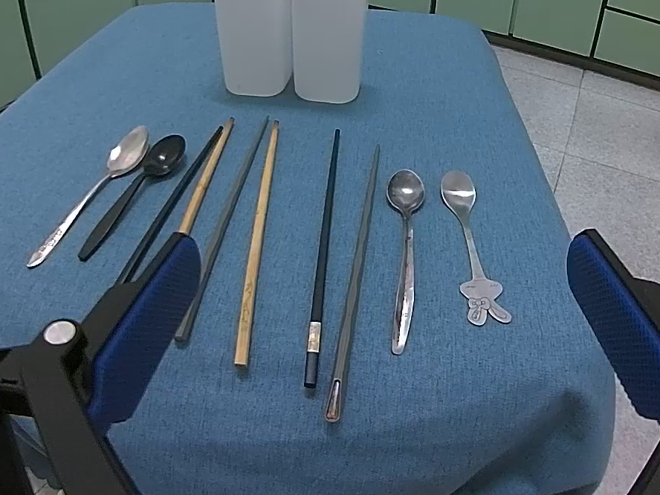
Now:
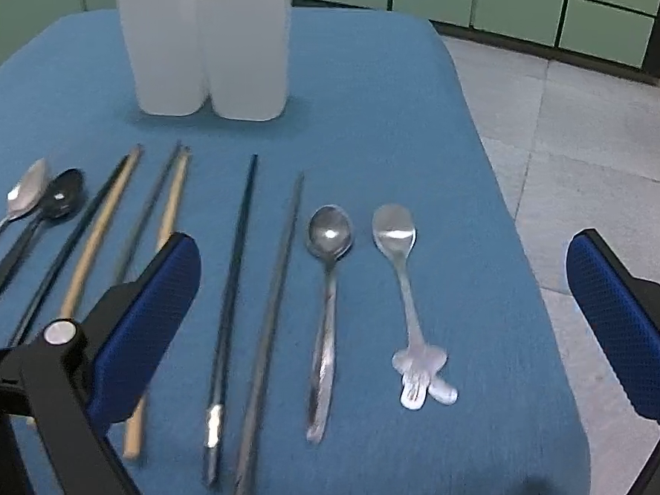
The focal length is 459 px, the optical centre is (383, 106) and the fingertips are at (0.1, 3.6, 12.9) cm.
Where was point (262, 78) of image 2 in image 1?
[341, 67]
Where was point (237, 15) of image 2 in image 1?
[326, 11]
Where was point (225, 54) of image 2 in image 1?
[310, 45]
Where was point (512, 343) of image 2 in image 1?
[553, 281]
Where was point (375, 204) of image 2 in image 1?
[442, 171]
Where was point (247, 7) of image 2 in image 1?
[332, 5]
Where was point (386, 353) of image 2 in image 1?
[455, 284]
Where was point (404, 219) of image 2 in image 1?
[466, 183]
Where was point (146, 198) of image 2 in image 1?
[243, 162]
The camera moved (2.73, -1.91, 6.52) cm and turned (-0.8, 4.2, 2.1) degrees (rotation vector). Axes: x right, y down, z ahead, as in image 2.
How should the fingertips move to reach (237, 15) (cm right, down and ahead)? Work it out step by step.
Same point in image 1: (326, 11)
Lens distortion: too large to triangulate
Depth ≈ 33.3 cm
Right of the camera ≈ -11.1 cm
Down from the camera ≈ -6.9 cm
From the fingertips = (right, down, depth) - fingertips = (-11.1, -6.9, 33.3) - (0.1, 3.6, 12.9) = (-11.2, -10.5, 20.4) cm
Would the fingertips close on that exact spot? no
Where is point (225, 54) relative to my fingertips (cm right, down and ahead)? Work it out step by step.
Same point in image 1: (310, 45)
Lens distortion: too large to triangulate
Depth ≈ 35.2 cm
Right of the camera ≈ -12.7 cm
Down from the camera ≈ -4.1 cm
From the fingertips = (right, down, depth) - fingertips = (-12.7, -4.1, 35.2) - (0.1, 3.6, 12.9) = (-12.8, -7.7, 22.3) cm
Would the fingertips close on that exact spot? no
